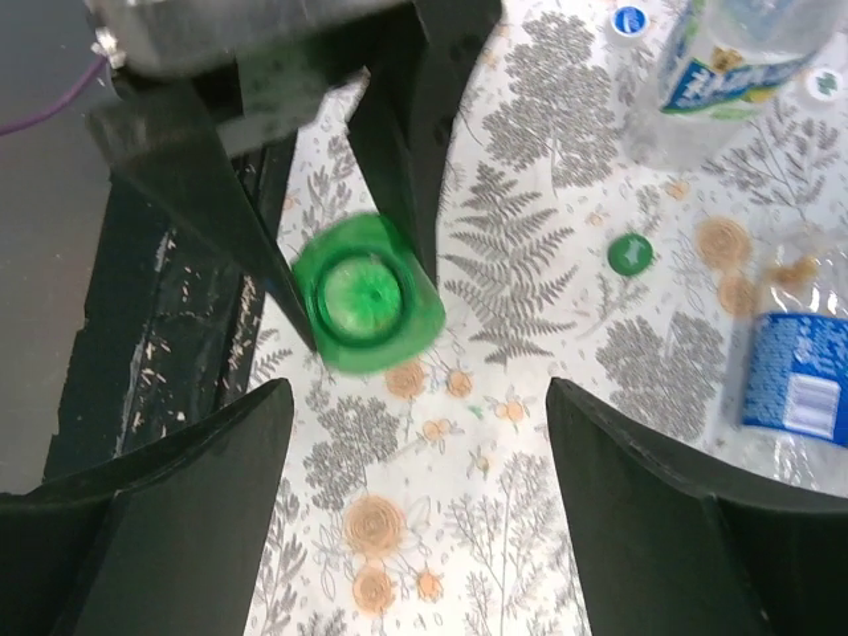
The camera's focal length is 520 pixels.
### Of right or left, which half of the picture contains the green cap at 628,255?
Right.

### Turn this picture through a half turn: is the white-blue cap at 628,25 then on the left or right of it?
Left.

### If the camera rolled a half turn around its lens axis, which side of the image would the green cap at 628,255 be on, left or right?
Left.

